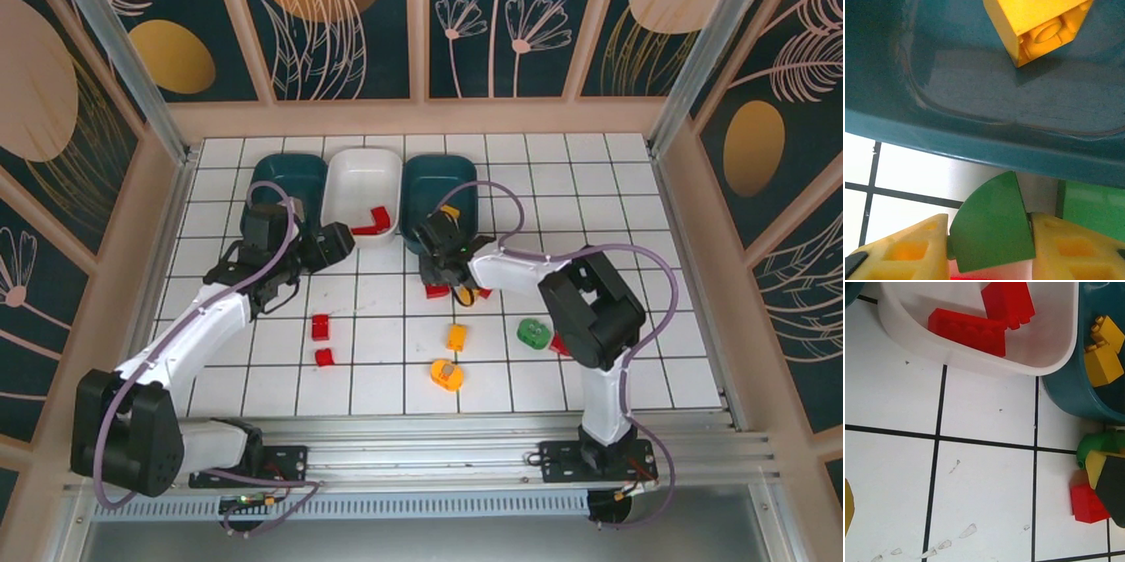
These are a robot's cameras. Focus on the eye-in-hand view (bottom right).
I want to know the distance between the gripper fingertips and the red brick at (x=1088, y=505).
roughly 223 mm
